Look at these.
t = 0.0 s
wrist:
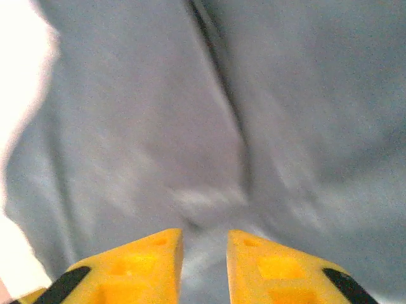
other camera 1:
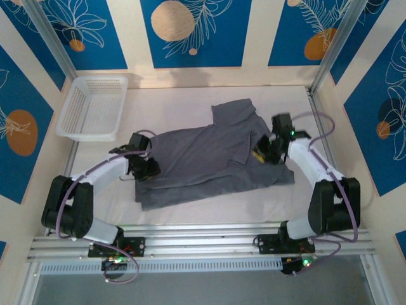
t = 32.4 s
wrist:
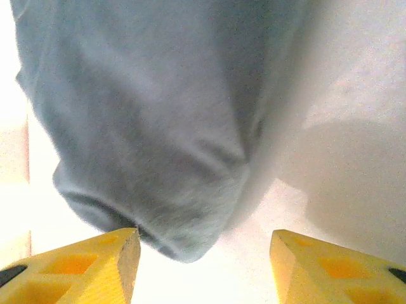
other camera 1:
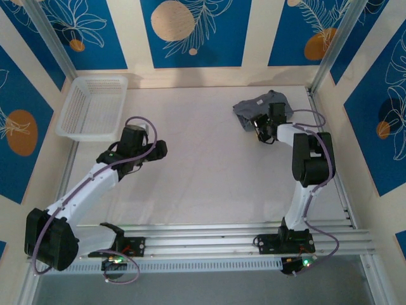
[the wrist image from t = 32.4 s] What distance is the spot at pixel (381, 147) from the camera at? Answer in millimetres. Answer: Close to 76 millimetres.
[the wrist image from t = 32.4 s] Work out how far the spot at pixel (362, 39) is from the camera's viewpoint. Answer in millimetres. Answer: 73 millimetres or so.
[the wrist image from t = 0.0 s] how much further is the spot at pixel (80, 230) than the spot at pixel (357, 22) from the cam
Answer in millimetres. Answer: That's about 212 millimetres.
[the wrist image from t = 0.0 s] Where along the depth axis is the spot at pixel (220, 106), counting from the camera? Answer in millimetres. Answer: Its depth is about 195 millimetres.
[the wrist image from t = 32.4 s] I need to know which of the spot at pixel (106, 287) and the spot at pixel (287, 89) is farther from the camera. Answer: That would be the spot at pixel (287, 89).
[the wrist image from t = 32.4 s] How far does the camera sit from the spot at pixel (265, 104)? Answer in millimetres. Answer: 96 millimetres or so.
